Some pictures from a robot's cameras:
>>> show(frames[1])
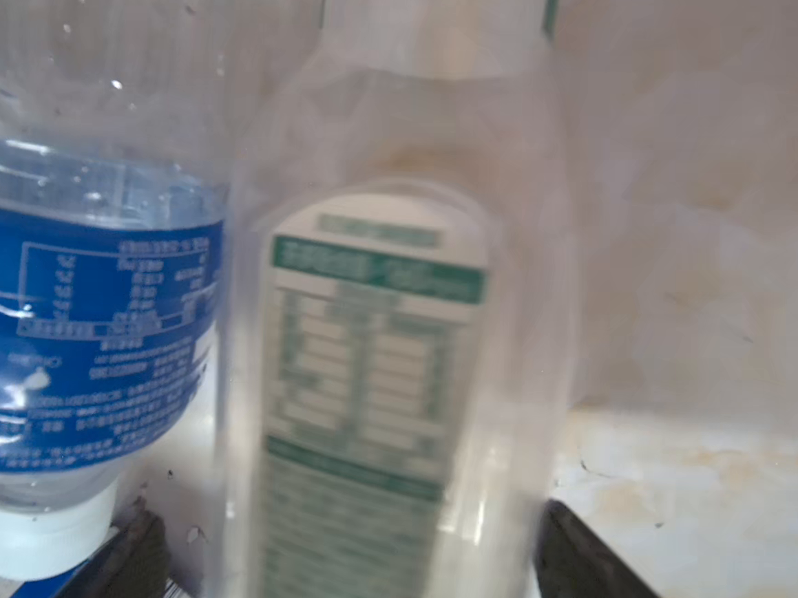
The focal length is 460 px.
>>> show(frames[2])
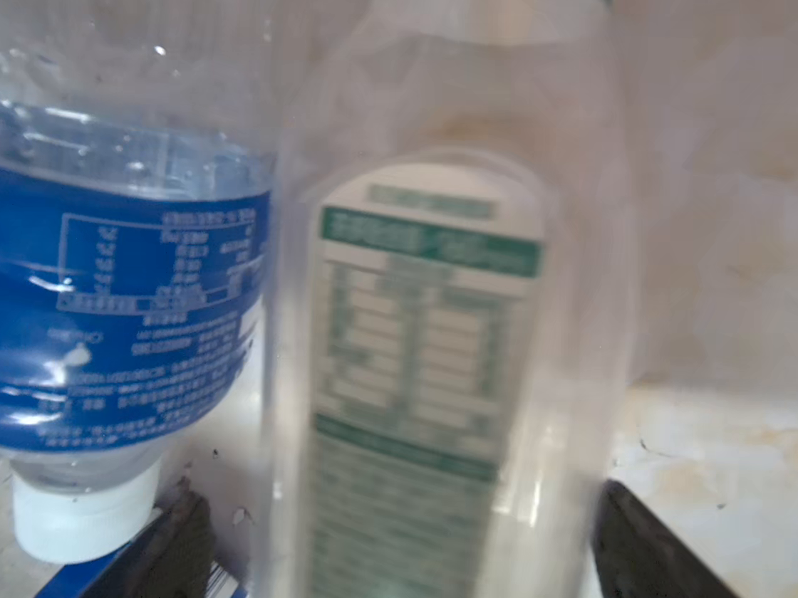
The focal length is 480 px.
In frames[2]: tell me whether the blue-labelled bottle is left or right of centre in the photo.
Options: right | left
left

